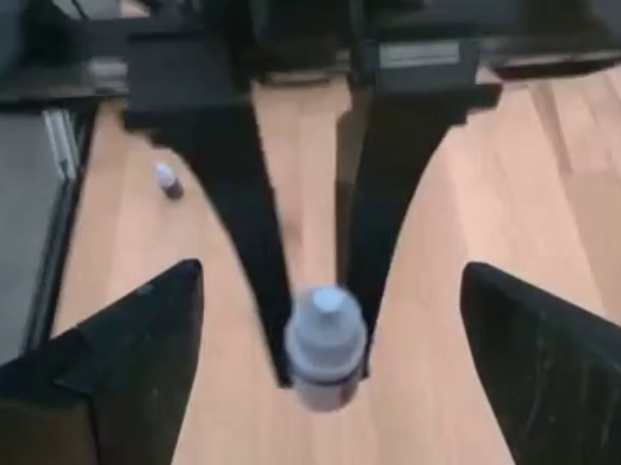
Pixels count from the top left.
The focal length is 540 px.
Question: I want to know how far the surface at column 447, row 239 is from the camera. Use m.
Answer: It's 0.481 meters away.

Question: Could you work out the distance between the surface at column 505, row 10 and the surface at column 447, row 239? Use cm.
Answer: Straight line: 36.9 centimeters.

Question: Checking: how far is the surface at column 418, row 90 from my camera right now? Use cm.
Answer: It's roughly 11.2 centimeters from the lens.

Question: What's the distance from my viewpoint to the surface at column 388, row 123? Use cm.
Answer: 11.7 centimeters or so.

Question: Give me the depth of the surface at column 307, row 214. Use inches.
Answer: The surface at column 307, row 214 sits about 20.1 inches away.

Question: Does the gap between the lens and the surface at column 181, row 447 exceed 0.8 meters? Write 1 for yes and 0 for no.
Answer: 0

